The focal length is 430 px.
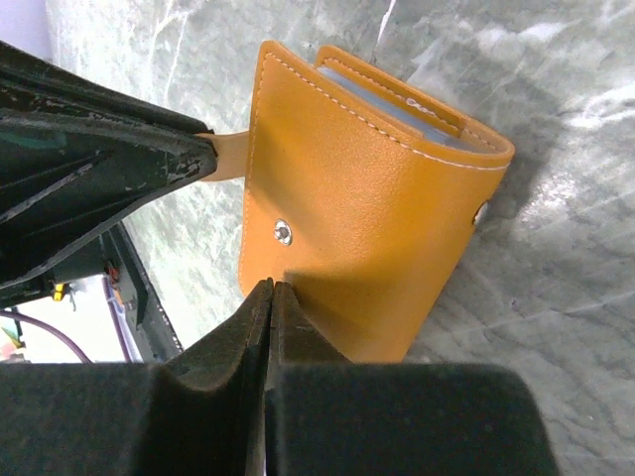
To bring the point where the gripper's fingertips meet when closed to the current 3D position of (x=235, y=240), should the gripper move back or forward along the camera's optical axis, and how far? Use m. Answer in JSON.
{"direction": "forward", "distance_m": 0.080}

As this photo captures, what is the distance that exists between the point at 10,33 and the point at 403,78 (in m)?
0.597

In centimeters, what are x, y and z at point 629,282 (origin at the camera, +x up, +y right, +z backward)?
(-0.9, 6.4, -9.1)

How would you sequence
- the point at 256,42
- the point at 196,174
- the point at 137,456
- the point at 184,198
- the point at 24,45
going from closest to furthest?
the point at 137,456, the point at 196,174, the point at 256,42, the point at 184,198, the point at 24,45

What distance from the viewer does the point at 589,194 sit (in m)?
0.093

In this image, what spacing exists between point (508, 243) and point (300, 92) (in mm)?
65

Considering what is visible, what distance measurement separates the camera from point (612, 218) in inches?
3.58

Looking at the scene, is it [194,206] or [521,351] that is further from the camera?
[194,206]

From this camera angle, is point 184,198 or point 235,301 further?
point 184,198

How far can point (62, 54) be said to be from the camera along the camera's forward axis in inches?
18.87

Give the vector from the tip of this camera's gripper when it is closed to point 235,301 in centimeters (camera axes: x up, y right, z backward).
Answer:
(-1.9, -3.2, -9.7)

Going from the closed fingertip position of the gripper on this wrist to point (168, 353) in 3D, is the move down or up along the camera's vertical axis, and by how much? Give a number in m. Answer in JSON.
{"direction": "down", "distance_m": 0.086}

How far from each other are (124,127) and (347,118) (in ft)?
0.221

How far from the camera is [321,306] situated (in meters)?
0.134

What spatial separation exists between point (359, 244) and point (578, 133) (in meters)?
0.054

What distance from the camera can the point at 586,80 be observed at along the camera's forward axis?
8.9cm

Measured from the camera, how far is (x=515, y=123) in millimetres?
102

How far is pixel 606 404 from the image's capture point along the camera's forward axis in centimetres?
10.0

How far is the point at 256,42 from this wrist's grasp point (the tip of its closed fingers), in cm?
10.1

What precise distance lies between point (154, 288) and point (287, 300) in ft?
0.978

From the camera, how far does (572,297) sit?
100 millimetres

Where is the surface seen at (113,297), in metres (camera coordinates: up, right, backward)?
(-0.075, -0.258, -0.527)

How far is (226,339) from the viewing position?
89 millimetres

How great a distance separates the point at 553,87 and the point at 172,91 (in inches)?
8.45

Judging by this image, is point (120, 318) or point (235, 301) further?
point (120, 318)

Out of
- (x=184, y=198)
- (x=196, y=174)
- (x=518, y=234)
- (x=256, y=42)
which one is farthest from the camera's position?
(x=184, y=198)

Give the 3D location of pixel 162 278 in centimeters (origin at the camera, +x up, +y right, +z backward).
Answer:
(-3.4, -13.1, -35.4)
